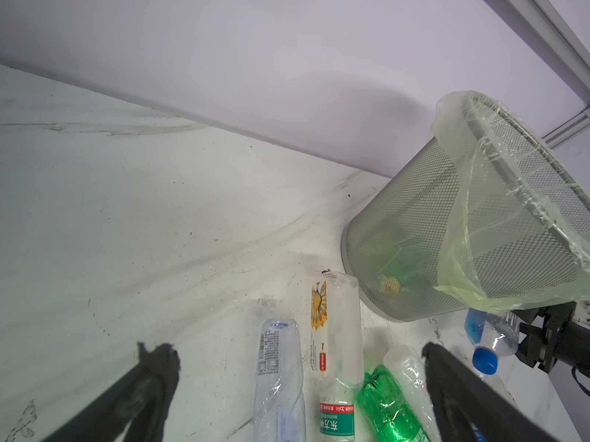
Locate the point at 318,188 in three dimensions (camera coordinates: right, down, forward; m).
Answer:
(0.050, -0.067, 0.529)

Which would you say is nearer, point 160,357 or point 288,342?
point 160,357

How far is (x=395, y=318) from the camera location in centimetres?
42.7

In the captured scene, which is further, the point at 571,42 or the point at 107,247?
the point at 571,42

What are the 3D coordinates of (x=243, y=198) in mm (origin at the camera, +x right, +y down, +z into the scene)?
(-87, -36, 432)

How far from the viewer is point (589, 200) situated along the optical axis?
34.1 centimetres

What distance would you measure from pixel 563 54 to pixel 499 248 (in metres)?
0.468

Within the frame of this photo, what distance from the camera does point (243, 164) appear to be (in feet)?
1.534

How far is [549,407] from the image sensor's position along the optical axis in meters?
0.526

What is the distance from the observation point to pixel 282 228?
0.438m

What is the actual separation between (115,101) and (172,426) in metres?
0.438

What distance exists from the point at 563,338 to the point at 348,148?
490 millimetres

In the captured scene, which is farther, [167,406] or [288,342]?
[288,342]

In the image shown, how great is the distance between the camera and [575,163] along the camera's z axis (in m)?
0.620

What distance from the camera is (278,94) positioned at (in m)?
0.478

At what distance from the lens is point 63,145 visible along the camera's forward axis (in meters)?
0.344

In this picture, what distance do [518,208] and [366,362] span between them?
0.956 ft
